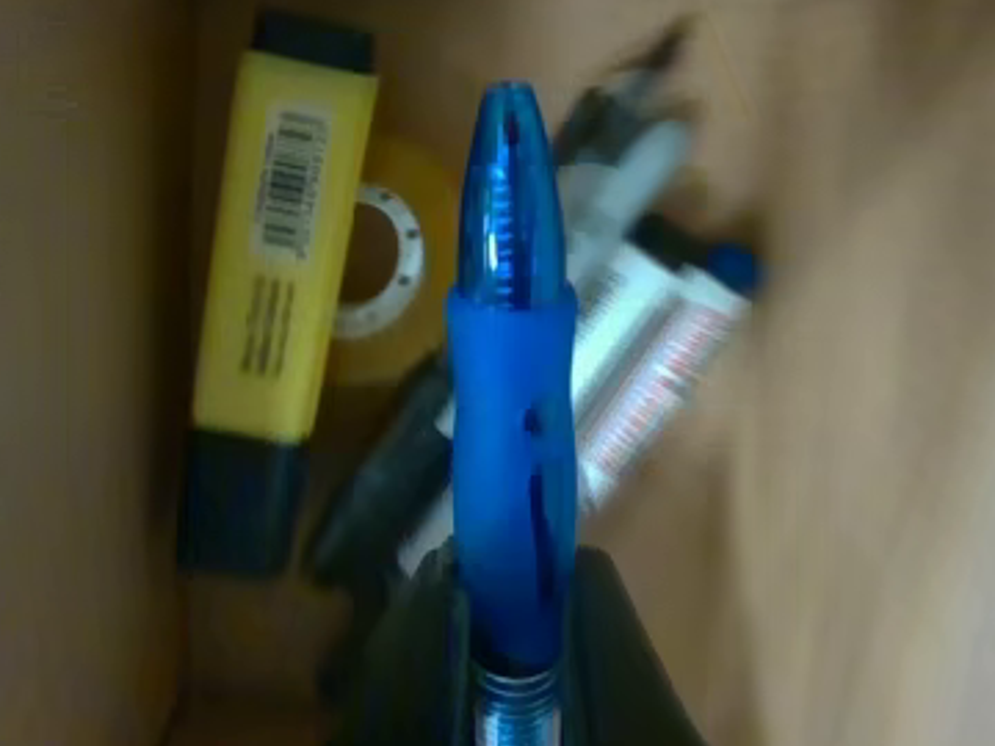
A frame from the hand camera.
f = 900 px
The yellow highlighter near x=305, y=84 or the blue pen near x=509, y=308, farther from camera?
the yellow highlighter
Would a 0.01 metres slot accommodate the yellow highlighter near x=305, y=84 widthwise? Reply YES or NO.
NO
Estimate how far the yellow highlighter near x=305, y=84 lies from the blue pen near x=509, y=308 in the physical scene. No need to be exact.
approx. 10 centimetres
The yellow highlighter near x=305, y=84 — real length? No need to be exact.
approx. 11 centimetres
